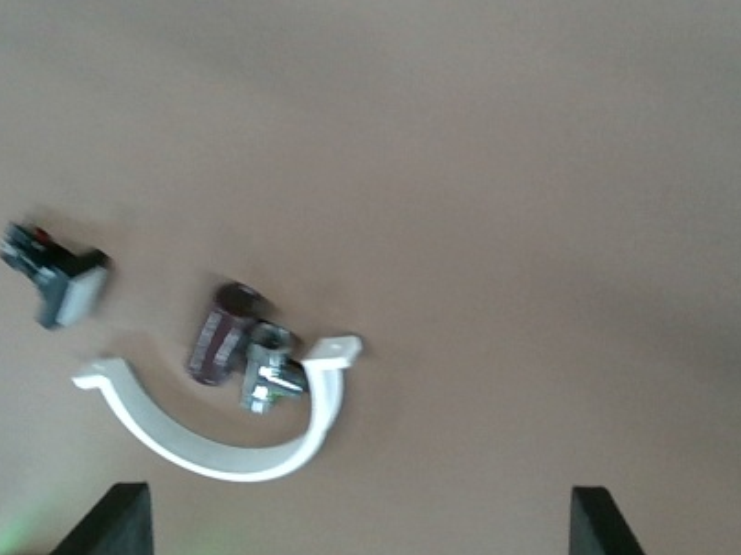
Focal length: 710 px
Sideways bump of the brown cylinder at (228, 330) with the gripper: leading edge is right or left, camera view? Left
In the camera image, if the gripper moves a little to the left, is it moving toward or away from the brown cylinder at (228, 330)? Toward
